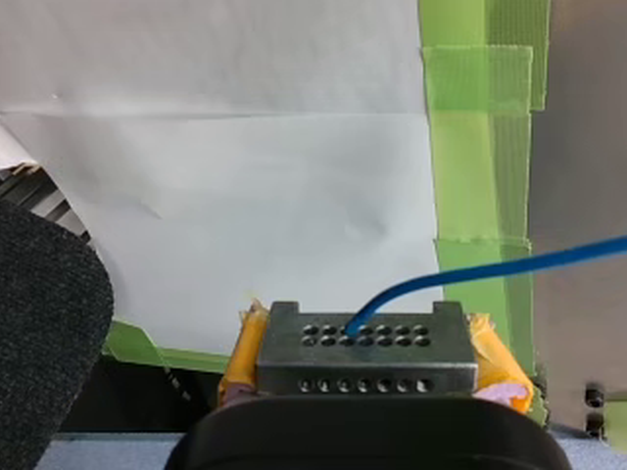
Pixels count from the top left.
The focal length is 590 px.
The image puts the spot at x=226, y=329 at a depth of four hundred twelve millimetres.
From the viewpoint of this photo, the spot at x=520, y=153 is two hundred thirty-one millimetres away.
From the viewpoint of this photo, the spot at x=334, y=273 is three hundred twenty-five millimetres away.
